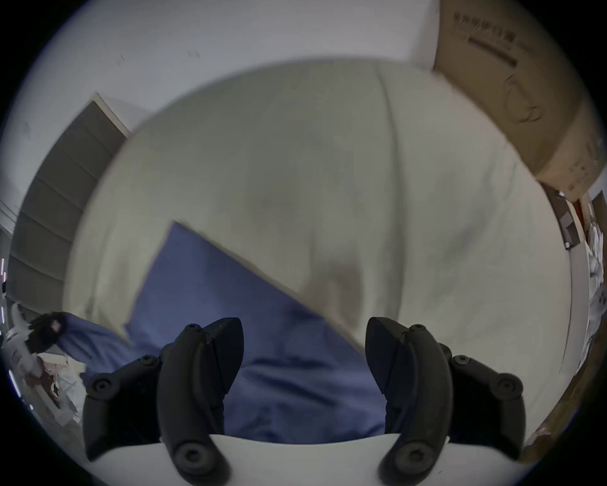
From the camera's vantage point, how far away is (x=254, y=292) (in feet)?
0.444

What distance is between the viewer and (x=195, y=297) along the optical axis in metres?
0.143

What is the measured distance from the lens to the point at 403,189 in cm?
14.7

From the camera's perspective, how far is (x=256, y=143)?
19.9cm

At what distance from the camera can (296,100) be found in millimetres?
228

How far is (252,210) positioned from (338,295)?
0.105 metres

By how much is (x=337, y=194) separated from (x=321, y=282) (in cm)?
7.8

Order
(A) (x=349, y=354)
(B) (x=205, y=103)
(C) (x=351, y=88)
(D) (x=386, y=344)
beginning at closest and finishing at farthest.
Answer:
(D) (x=386, y=344) < (A) (x=349, y=354) < (C) (x=351, y=88) < (B) (x=205, y=103)

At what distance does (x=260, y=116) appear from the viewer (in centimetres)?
22.3

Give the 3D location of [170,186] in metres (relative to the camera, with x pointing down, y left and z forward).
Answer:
(-0.080, 0.186, 0.203)

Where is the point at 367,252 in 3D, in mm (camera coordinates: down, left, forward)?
(7, -48, 133)

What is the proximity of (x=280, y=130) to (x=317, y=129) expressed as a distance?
0.047 meters

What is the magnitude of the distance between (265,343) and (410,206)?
16.4 cm

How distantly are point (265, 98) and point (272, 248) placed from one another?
0.920ft

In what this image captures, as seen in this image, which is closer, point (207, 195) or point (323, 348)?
point (323, 348)

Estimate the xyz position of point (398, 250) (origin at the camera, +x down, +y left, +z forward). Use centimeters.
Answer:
(0.6, -7.4, 12.9)

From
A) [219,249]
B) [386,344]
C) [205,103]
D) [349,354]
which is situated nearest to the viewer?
[386,344]

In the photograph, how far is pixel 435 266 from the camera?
0.120m

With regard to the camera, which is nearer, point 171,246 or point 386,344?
point 386,344

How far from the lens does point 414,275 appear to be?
12.0 centimetres

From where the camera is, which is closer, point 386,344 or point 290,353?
point 386,344

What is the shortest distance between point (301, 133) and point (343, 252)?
15.4 cm

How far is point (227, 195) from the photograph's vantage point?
175mm
